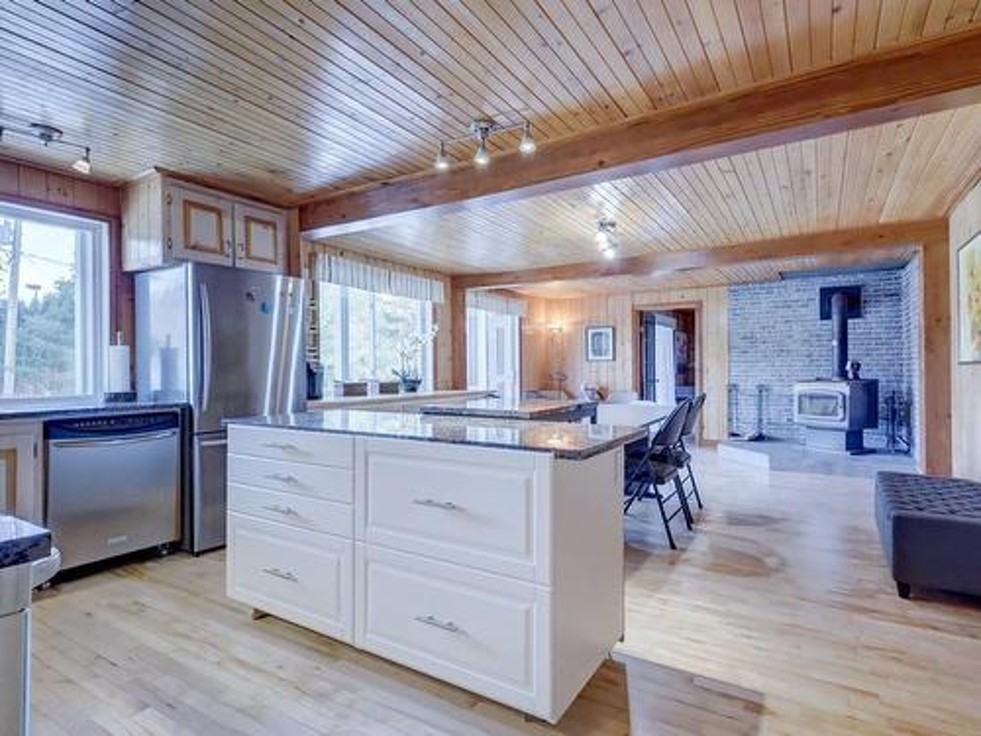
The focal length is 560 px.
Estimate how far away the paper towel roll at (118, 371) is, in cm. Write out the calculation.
Opposite edges: (119, 344), (119, 392)
Real size ~ 31.2 cm
Apparent size = 392 - 344 = 48 px
Distance from the camera = focal length * real size / apparent size = 560 * 31.2 / 48 = 364.0 cm
